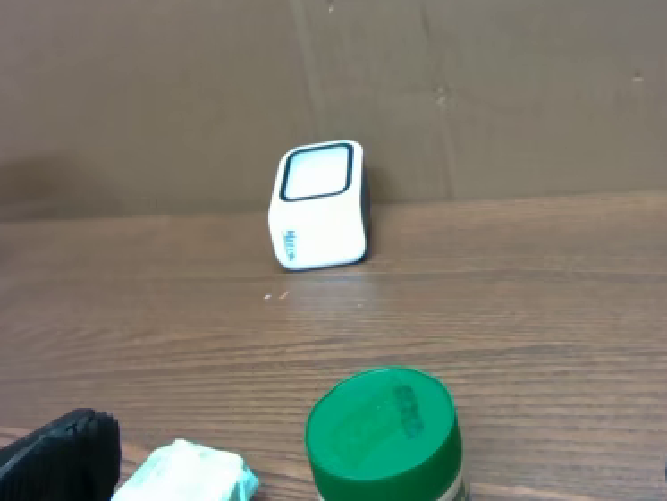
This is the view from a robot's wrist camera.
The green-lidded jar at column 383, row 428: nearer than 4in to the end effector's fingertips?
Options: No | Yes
No

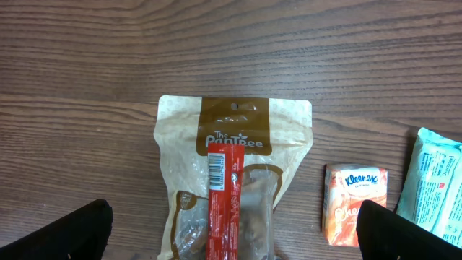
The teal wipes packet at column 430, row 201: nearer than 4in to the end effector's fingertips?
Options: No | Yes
No

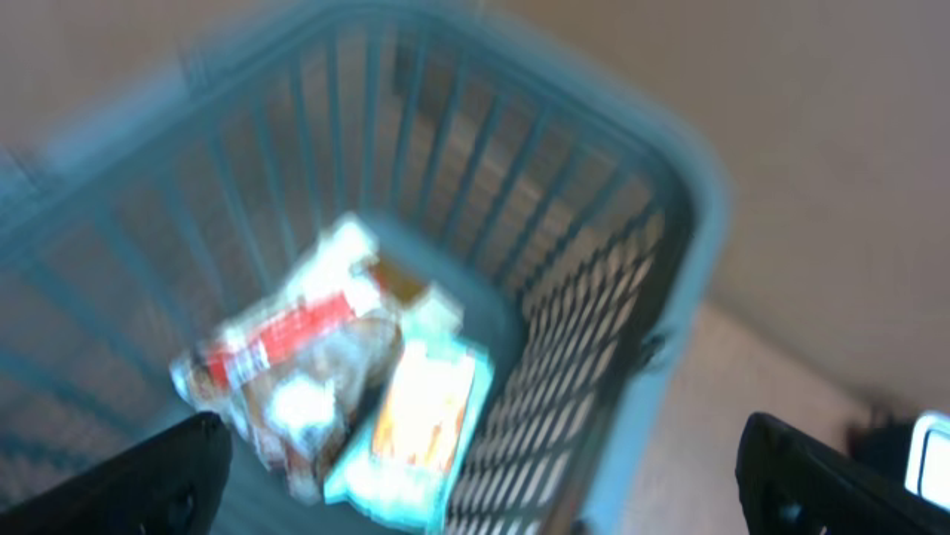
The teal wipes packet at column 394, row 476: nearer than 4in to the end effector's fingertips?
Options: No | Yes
No

